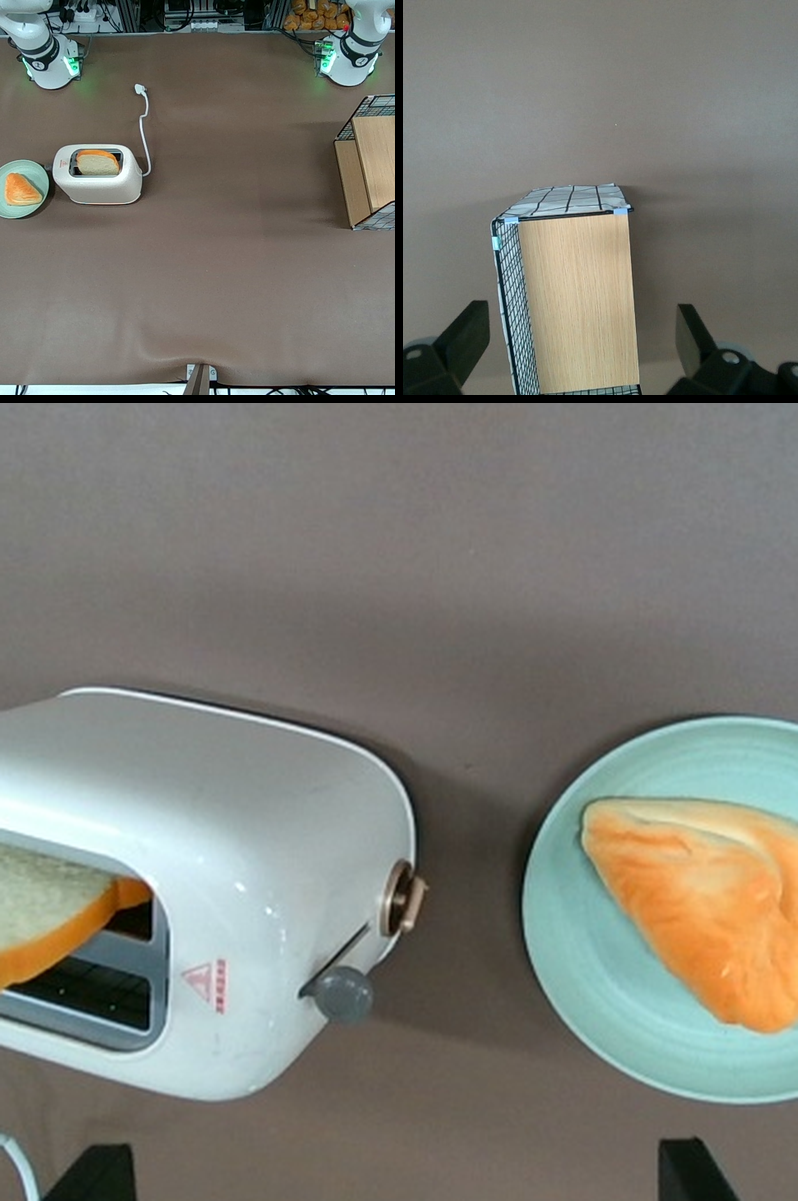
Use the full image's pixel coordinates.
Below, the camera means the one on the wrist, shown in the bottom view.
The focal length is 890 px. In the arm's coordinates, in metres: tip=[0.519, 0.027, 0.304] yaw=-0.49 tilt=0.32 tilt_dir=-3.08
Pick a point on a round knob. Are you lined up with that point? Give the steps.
Round knob: at (401, 898)
Going straight down, the gripper lands at: (607, 768)
Gap right in the image ~ -0.095 m
Gap up in the image ~ -0.061 m
Image right, in the arm's axes = (cos(yaw), sin(yaw)) = (cos(-0.49), sin(-0.49)) = (0.882, -0.471)
Image up, in the arm's axes = (-sin(yaw), cos(yaw)) = (0.471, 0.882)
Move = gap right * image right + gap up * image up = -0.095 * (0.882, -0.471) + (-0.061) * (0.471, 0.882) = (-0.113, -0.009) m
Target = tip + move = (0.519, 0.027) + (-0.113, -0.009) = (0.406, 0.018) m
Length of the move = sqrt((-0.113)**2 + (-0.009)**2) = 0.113 m
Lined up (within 0.02 m)? 0.113 >= 0.02, so no
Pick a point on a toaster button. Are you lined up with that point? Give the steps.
Toaster button: at (336, 995)
Going straight down, the gripper lands at: (607, 768)
Gap right in the image ~ -0.086 m
Gap up in the image ~ -0.063 m
Image right, in the arm's axes = (cos(yaw), sin(yaw)) = (cos(-0.49), sin(-0.49)) = (0.882, -0.471)
Image up, in the arm's axes = (-sin(yaw), cos(yaw)) = (0.471, 0.882)
Move = gap right * image right + gap up * image up = -0.086 * (0.882, -0.471) + (-0.063) * (0.471, 0.882) = (-0.106, -0.015) m
Target = tip + move = (0.519, 0.027) + (-0.106, -0.015) = (0.413, 0.012) m
Length of the move = sqrt((-0.106)**2 + (-0.015)**2) = 0.107 m
Lined up (within 0.02 m)? 0.107 >= 0.02, so no
